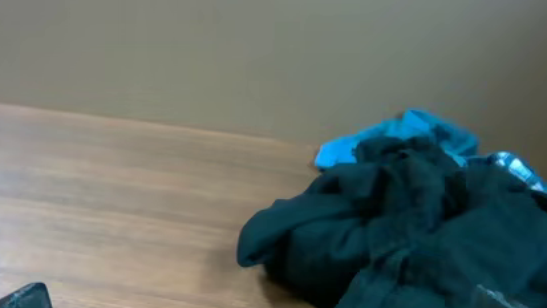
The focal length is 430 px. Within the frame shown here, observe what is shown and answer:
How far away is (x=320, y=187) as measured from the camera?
1.189 feet

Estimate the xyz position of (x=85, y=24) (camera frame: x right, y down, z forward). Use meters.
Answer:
(-0.255, -0.176, 0.578)

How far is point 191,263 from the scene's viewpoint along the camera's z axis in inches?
14.78

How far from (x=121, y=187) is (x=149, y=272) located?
141mm

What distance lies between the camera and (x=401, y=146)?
39.7 centimetres

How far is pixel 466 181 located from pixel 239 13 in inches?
14.19

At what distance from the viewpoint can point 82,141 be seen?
1.827 feet

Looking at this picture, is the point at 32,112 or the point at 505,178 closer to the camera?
the point at 505,178

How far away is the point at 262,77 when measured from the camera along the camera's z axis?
0.594m

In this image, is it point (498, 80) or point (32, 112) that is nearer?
point (498, 80)

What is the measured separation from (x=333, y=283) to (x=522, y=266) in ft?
0.403

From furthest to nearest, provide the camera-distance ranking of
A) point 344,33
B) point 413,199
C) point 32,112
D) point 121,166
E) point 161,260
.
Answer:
point 32,112
point 344,33
point 121,166
point 161,260
point 413,199

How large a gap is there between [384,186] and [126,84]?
42.7 centimetres

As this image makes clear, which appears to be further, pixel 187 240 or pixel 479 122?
pixel 479 122

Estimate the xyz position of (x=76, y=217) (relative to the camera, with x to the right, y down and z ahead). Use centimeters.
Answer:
(-19.1, 6.1, 41.6)

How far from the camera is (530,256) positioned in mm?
276

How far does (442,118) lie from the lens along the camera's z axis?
0.601 m

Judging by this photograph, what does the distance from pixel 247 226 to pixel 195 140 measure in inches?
10.88

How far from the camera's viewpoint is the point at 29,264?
35.4cm

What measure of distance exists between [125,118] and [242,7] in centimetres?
24.0

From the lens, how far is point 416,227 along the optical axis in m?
0.298

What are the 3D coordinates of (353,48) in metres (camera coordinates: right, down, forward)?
(0.106, -0.139, 0.567)

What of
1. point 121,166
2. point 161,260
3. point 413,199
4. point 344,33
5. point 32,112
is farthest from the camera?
point 32,112
